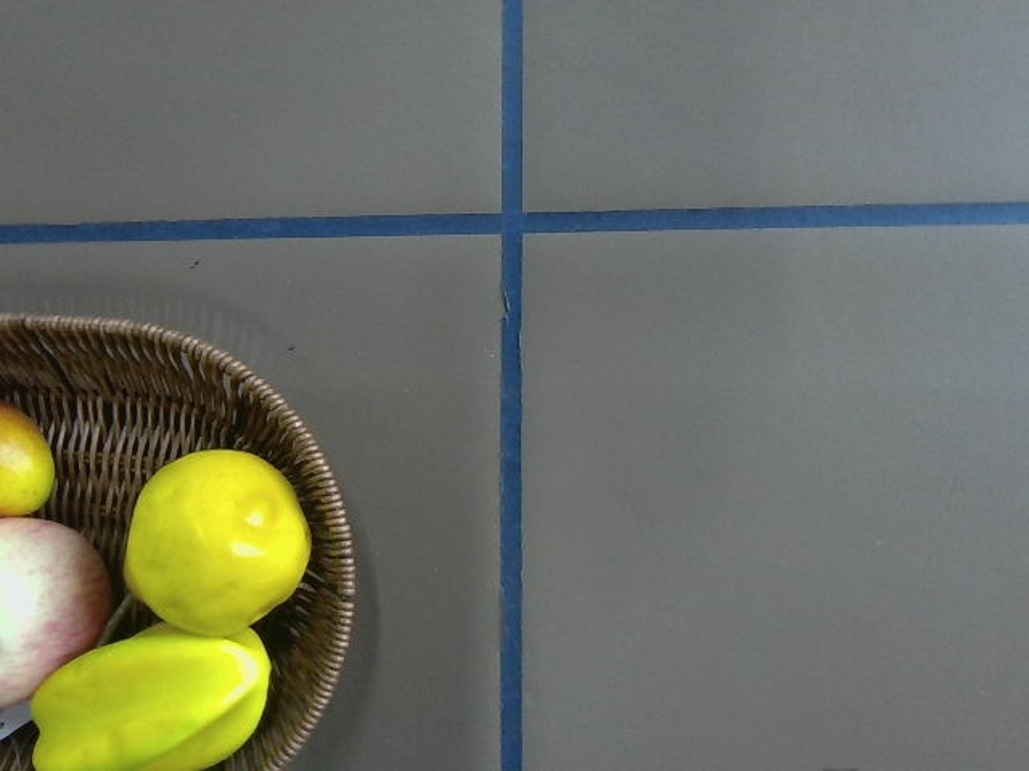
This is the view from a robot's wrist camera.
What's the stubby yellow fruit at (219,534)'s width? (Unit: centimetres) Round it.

I'd put it at 7 cm.

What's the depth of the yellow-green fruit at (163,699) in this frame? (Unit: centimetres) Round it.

About 30 cm from the camera.

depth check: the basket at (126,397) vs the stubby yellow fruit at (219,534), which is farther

It's the basket.

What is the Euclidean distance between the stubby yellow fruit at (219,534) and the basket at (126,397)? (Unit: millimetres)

Roughly 112 mm.

